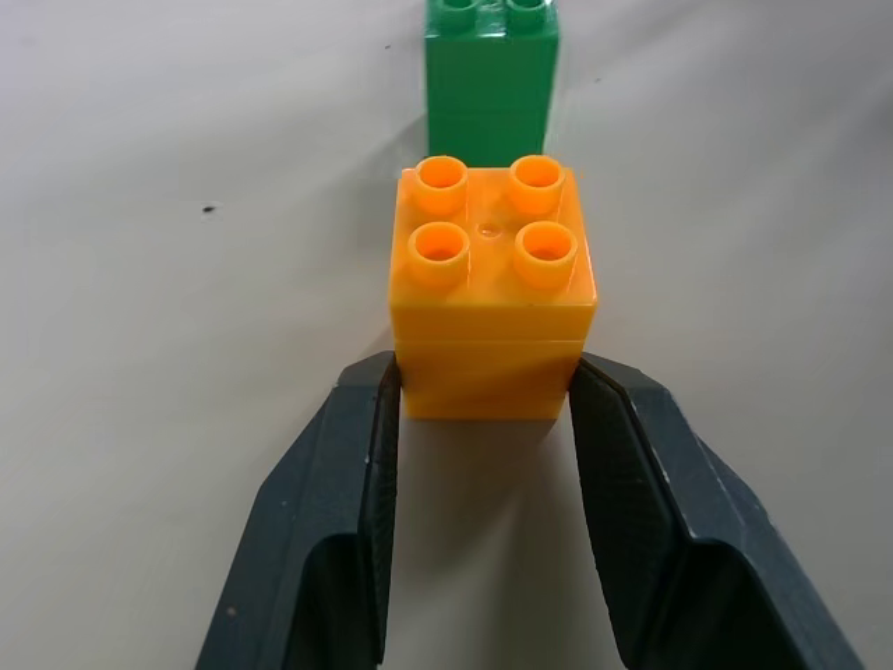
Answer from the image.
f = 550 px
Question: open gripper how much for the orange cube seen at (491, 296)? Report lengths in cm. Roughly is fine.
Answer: 3 centimeters or so.

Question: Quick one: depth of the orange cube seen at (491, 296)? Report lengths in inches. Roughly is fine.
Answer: Roughly 3 inches from the viewpoint.

